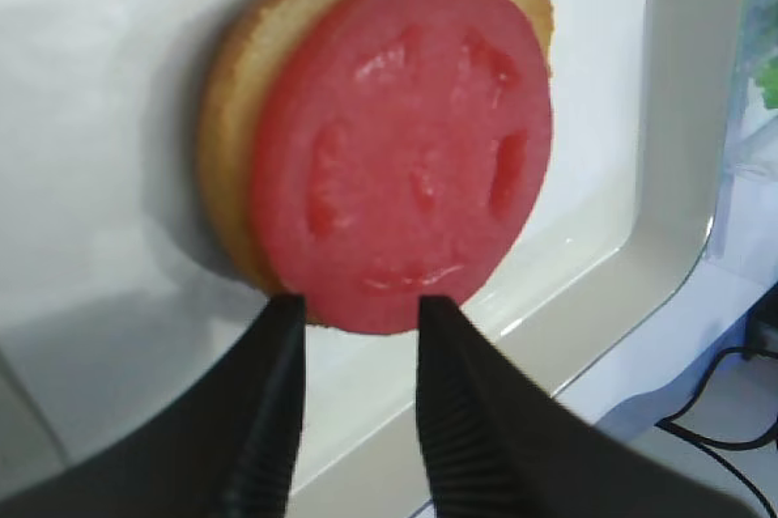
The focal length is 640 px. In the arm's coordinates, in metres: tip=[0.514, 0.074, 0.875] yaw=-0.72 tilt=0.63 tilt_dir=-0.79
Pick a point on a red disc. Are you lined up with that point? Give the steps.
Red disc: pixel (404, 138)
Where the gripper would land, going straight down: (310, 296)
Offset right in the picture: about 0.024 m
Offset up in the picture: about 0.030 m
Picture right, in the arm's axes = (cos(yaw), sin(yaw)) = (cos(-0.72), sin(-0.72)) = (0.752, -0.659)
Picture up, in the arm's axes = (-sin(yaw), cos(yaw)) = (0.659, 0.752)
Move = offset right * picture right + offset up * picture up = 0.024 * (0.752, -0.659) + 0.030 * (0.659, 0.752) = (0.038, 0.007) m
Target = tip + move = (0.514, 0.074) + (0.038, 0.007) = (0.552, 0.081) m
Length of the move = sqrt(0.038^2 + 0.007^2) = 0.039 m
Lined up (within 0.02 m)? 0.039 >= 0.02, so no
